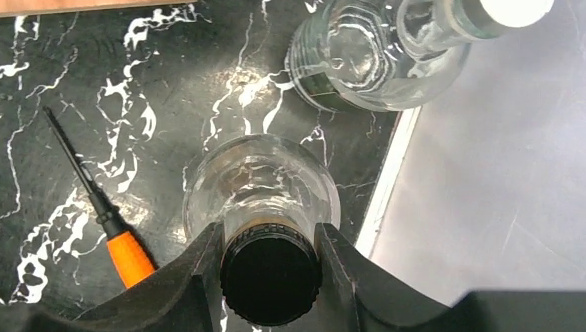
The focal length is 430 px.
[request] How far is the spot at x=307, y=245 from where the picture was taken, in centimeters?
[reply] It's 11.3 centimeters away.
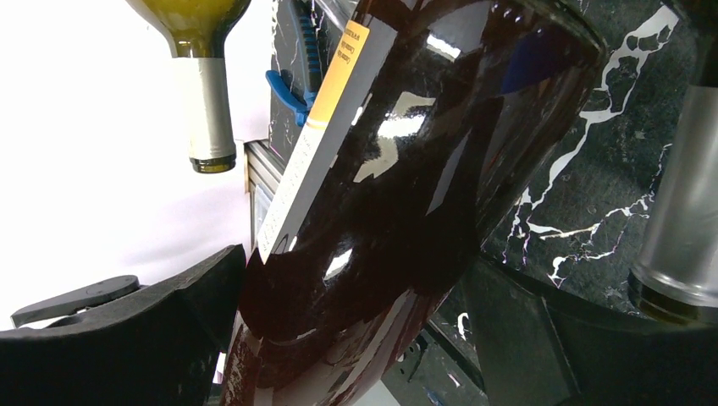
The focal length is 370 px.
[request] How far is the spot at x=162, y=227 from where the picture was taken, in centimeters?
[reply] It's 57.9 centimeters away.
